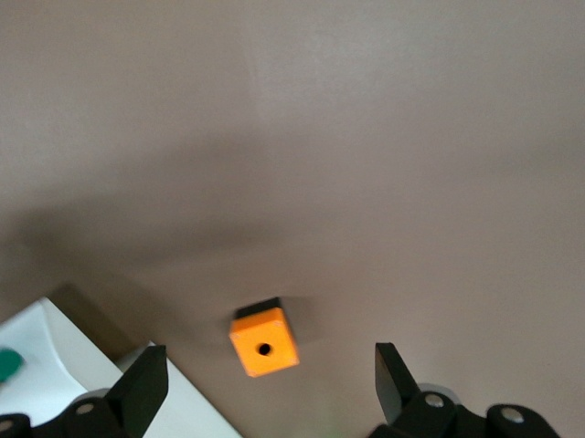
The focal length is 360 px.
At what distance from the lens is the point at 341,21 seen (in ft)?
1.374

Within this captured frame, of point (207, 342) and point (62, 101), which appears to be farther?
point (207, 342)

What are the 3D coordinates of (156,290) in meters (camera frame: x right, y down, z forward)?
(-0.206, 0.105, 0.525)

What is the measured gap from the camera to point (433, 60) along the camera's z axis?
437mm

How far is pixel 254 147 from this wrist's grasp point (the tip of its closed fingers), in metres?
0.341

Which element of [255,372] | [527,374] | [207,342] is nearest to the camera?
[255,372]

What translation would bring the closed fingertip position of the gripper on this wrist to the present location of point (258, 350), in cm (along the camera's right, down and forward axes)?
(-4.0, 12.3, 33.1)

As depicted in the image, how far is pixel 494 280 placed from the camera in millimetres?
542

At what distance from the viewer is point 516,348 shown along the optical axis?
0.586 m

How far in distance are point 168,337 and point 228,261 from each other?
0.535ft

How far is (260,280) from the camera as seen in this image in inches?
20.75

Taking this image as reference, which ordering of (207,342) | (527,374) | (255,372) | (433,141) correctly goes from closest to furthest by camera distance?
(433,141) → (255,372) → (207,342) → (527,374)

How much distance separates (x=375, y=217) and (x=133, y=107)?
35.0 centimetres

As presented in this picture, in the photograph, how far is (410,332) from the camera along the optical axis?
568mm

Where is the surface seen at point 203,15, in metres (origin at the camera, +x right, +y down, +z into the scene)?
(-0.107, -0.241, 0.412)

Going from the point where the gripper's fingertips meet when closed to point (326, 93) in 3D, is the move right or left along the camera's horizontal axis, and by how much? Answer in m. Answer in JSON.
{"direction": "right", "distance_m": 0.051}

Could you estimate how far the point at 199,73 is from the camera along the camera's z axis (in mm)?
432

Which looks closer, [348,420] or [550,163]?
[550,163]

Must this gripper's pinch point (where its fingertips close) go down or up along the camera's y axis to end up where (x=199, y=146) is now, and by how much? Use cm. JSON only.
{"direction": "up", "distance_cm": 15.6}

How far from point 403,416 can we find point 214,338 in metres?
0.500

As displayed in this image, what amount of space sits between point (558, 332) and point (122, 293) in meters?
0.699

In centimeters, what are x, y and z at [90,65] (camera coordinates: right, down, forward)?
(-24.8, -18.8, 42.4)

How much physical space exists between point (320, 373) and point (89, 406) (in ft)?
1.751

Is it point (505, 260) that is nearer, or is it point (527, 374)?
point (505, 260)

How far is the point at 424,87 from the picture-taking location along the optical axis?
447 millimetres

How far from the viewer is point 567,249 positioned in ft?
1.735

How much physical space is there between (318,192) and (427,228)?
0.551 feet
